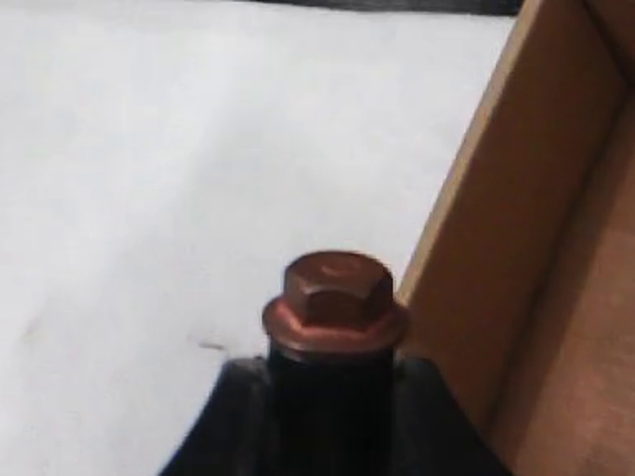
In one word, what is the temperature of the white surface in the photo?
Unknown
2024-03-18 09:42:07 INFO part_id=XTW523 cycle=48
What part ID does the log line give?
XTW523
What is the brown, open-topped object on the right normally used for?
Holding or storing items
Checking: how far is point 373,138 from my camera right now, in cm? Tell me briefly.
The z-distance from the camera to point 373,138 is 23.8 centimeters.
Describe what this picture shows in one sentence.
A reddish-brown, hex-headed bolt is held by a dark gripper above a white surface, beside a brown box.
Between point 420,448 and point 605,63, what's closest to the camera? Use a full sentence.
Looking at point 420,448 and point 605,63, the camera sits closer to point 420,448.
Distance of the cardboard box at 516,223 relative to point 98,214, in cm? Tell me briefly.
Point 98,214 and the cardboard box at 516,223 are 16.2 centimeters apart.
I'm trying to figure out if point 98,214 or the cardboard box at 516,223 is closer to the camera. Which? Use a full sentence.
Of point 98,214 and the cardboard box at 516,223, nearest the camera position is the cardboard box at 516,223.
